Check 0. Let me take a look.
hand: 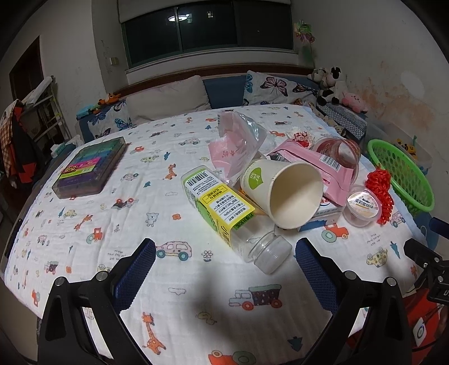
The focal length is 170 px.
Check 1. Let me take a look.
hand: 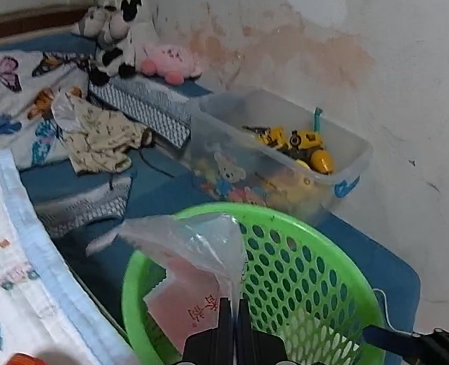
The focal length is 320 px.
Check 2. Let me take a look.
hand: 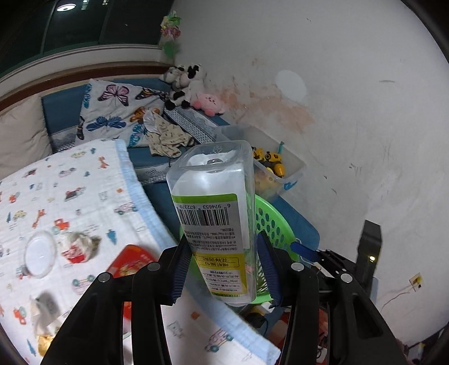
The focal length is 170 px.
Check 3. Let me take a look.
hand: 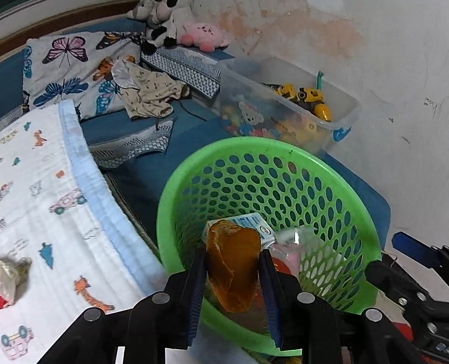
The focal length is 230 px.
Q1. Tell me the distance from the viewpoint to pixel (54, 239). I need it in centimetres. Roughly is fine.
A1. 18

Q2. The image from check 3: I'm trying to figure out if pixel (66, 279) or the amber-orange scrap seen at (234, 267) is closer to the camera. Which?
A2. amber-orange scrap seen at (234, 267)

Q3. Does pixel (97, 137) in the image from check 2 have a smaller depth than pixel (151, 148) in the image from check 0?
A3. No

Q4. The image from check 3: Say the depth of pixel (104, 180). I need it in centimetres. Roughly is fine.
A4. 24

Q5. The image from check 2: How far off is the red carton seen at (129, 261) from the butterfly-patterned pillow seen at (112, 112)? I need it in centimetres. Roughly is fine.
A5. 100

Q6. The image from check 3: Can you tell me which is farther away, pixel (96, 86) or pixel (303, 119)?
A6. pixel (96, 86)

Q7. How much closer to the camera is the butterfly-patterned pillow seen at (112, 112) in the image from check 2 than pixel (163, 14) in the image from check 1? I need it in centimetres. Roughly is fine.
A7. 33

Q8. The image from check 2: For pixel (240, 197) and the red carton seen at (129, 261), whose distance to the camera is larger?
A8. red carton seen at (129, 261)

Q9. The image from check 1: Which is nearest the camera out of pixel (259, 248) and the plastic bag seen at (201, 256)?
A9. plastic bag seen at (201, 256)

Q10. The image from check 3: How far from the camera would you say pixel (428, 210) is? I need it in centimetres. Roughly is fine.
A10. 60

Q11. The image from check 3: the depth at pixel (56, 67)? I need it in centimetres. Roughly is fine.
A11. 68

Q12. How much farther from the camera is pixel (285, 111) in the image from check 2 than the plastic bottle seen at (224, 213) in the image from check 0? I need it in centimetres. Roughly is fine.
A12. 64

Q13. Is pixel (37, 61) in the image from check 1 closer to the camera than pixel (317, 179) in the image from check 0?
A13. No

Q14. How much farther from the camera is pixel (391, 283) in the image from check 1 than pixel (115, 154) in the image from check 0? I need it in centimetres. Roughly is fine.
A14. 35

